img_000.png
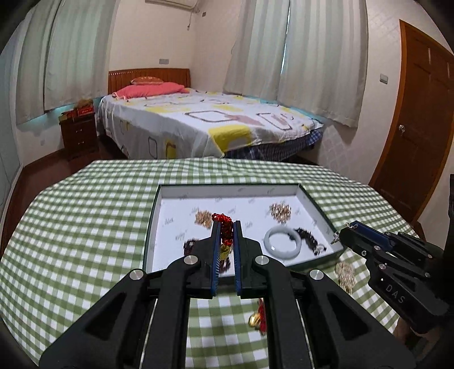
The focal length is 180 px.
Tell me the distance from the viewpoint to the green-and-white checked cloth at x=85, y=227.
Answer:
25.1 cm
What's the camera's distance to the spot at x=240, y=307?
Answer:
18.9 cm
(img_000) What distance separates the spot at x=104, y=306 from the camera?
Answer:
4.1 cm
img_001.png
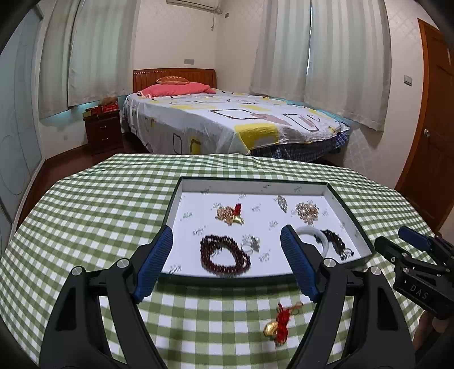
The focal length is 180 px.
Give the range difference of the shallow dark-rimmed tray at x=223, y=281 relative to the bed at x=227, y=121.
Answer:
-43.9 cm
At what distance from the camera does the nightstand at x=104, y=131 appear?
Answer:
158.3 cm
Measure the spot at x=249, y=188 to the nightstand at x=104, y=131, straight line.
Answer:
200.3 cm
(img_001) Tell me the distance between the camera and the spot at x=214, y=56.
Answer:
239.5 cm
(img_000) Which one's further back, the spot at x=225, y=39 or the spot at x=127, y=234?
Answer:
The spot at x=225, y=39
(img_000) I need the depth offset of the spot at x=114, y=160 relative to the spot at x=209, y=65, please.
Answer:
-167.0 cm
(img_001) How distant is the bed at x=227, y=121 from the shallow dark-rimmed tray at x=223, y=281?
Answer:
55.1 cm
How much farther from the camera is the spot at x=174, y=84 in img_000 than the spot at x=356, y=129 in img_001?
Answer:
67.1 cm
